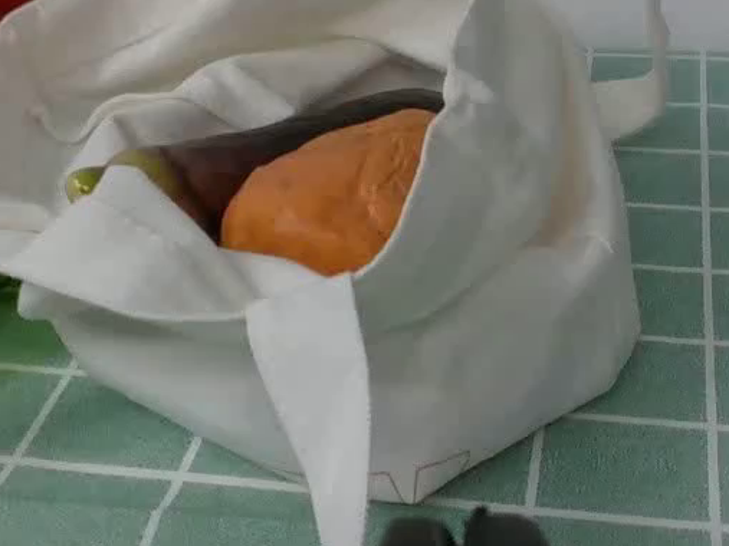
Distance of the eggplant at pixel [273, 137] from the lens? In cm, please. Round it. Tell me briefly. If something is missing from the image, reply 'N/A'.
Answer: The depth is 39 cm.
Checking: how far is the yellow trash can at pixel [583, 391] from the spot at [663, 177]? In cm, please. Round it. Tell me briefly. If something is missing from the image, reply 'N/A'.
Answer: N/A
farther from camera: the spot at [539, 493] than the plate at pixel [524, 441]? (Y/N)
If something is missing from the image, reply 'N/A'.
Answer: N/A
